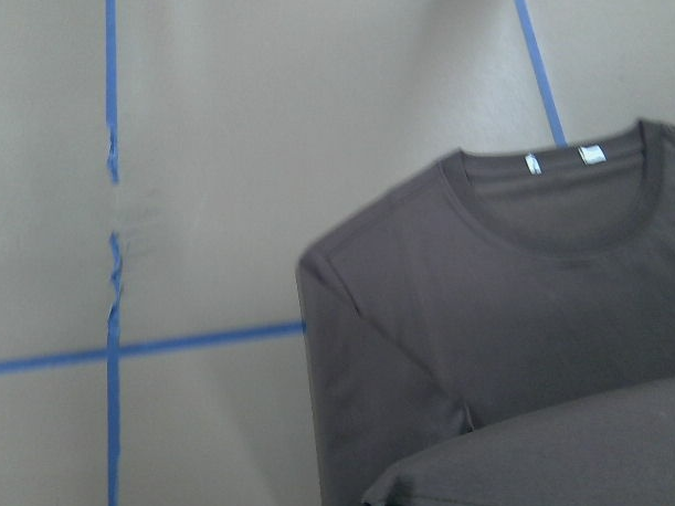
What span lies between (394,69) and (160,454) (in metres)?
0.370

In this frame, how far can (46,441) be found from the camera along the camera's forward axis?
1.223ft

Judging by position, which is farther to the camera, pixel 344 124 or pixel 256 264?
pixel 344 124

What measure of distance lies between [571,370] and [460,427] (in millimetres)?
94

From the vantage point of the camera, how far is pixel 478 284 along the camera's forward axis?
392mm

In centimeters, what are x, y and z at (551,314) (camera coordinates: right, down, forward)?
(16.0, 4.6, 38.3)

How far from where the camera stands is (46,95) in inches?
18.13

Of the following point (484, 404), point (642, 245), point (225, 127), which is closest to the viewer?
point (484, 404)

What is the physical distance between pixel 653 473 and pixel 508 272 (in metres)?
0.184

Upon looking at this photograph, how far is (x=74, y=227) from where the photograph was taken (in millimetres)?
423

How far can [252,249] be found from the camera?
0.415 m

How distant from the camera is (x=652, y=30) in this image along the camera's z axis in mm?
470

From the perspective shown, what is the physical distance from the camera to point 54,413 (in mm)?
379

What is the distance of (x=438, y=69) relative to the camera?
1.514ft

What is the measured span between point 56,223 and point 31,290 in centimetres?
5.7

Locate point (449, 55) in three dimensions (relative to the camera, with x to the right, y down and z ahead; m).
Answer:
(0.101, -0.178, 0.465)

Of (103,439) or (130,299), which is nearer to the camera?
(103,439)

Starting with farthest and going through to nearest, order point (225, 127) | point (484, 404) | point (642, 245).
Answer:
point (225, 127) → point (642, 245) → point (484, 404)

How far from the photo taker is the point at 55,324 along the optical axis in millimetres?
399

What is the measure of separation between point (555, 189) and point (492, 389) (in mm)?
172

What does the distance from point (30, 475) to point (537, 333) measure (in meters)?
0.381

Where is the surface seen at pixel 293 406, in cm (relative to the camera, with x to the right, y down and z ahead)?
(-3.3, 11.3, 37.8)
